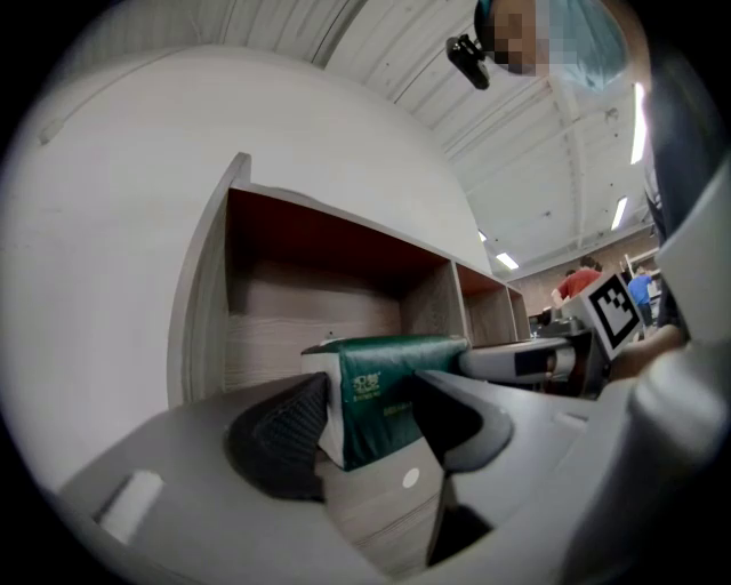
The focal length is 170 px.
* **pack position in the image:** (383, 394)
